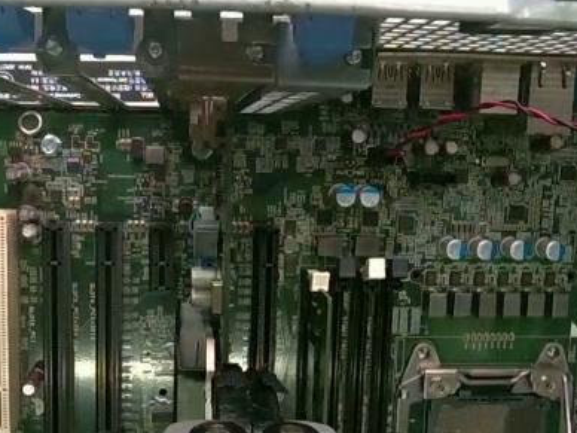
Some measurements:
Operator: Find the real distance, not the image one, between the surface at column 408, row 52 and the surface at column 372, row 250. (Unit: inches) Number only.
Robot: 3.1
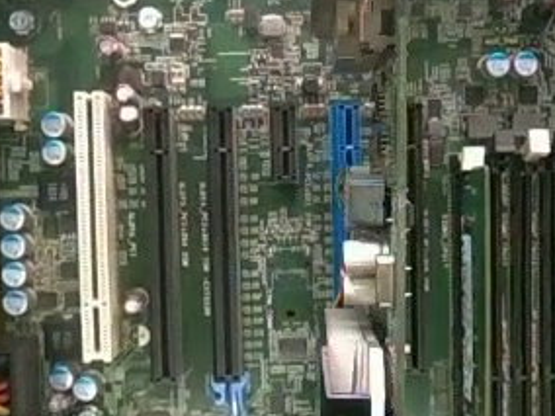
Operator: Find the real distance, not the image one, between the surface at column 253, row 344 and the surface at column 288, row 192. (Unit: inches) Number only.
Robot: 2.1
